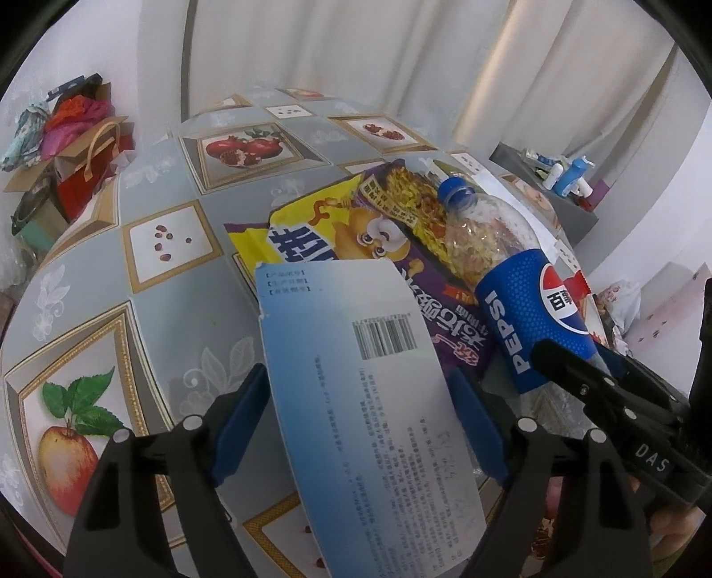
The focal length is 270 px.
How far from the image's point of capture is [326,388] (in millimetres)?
94

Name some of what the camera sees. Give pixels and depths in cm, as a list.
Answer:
- grey fruit-print cloth [178,275]: 14.5 cm
- barcode [385,336]: 11.1 cm

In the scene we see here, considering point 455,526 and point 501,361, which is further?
point 501,361

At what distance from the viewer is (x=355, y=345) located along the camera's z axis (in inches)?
4.16

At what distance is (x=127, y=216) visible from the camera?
0.155 meters

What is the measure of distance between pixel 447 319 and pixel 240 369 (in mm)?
131

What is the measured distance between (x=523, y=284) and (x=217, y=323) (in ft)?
0.589

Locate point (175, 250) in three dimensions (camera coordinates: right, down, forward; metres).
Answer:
(-0.121, -0.033, 0.153)

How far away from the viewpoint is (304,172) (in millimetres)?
236

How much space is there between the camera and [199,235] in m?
0.165

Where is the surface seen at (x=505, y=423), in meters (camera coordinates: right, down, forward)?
(0.048, 0.039, 0.072)

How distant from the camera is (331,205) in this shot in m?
0.183

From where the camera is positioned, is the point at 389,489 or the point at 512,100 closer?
the point at 389,489

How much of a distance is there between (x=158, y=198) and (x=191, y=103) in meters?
1.081

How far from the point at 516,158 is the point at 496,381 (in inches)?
38.85

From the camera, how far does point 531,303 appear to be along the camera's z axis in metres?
0.139

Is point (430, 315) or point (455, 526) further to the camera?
point (430, 315)

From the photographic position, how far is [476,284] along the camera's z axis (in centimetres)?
17.4
